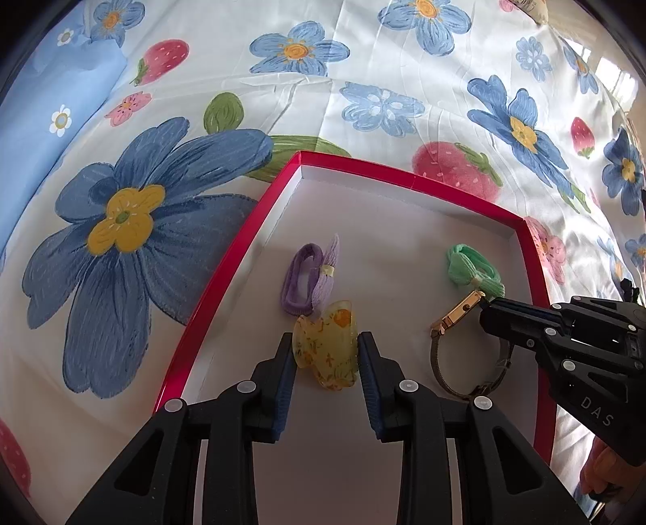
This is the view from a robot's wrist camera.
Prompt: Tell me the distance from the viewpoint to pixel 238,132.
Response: approximately 20.9 centimetres

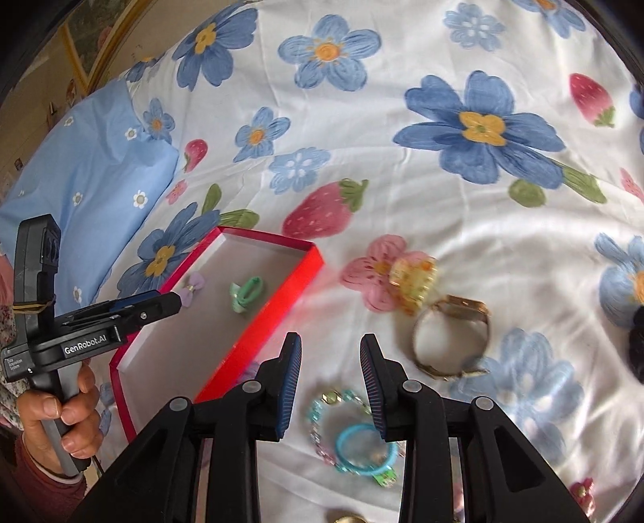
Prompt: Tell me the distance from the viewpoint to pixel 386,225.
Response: approximately 24.5 centimetres

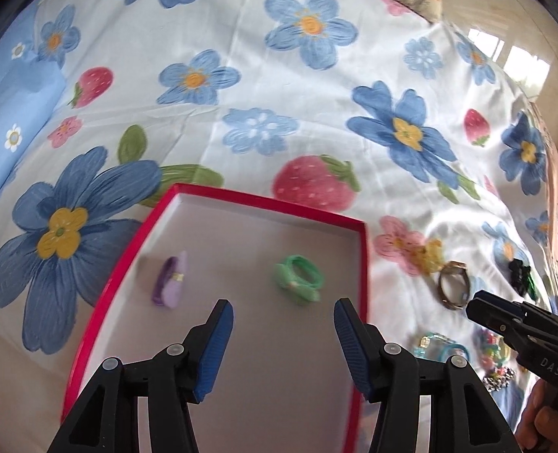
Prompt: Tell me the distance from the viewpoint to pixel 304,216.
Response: approximately 24.5 centimetres

